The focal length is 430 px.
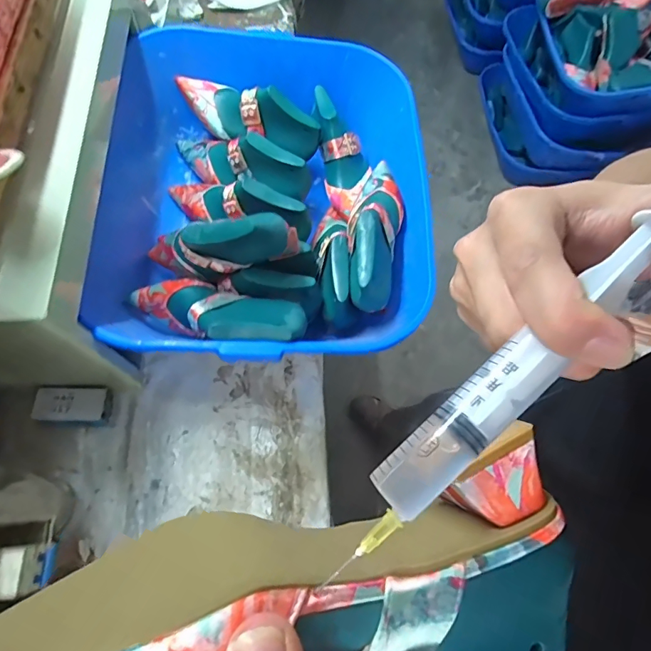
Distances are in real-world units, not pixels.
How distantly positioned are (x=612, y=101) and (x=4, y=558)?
5.316 feet

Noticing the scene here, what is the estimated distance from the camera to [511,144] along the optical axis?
155.9 cm

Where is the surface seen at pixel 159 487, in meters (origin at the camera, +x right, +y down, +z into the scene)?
(-0.246, 0.240, 0.642)

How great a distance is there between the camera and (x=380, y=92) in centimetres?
80.0

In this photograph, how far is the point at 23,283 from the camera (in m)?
0.464

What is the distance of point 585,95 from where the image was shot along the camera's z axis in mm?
1249

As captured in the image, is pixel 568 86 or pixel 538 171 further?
pixel 538 171

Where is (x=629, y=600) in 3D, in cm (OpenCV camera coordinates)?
(17.2, 15.6, 24.6)

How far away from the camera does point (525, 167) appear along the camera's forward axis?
1570 mm

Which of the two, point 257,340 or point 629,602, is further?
point 257,340

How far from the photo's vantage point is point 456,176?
1628mm

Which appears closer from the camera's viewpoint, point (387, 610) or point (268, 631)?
point (268, 631)

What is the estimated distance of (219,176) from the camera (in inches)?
31.32

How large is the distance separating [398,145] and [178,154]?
413 mm

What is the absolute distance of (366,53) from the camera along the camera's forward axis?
2.487 ft

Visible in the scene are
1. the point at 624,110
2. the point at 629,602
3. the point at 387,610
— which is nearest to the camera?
the point at 387,610

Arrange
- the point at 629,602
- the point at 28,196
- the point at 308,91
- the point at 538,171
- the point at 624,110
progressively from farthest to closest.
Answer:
1. the point at 538,171
2. the point at 624,110
3. the point at 308,91
4. the point at 28,196
5. the point at 629,602

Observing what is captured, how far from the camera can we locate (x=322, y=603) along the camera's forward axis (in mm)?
152

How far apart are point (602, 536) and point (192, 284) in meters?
0.549

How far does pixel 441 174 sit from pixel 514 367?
1.610 m

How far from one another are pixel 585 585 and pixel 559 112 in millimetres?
1444

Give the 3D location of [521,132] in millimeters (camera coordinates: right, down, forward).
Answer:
(678, -668, 1505)

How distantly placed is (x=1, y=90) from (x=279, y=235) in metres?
0.340
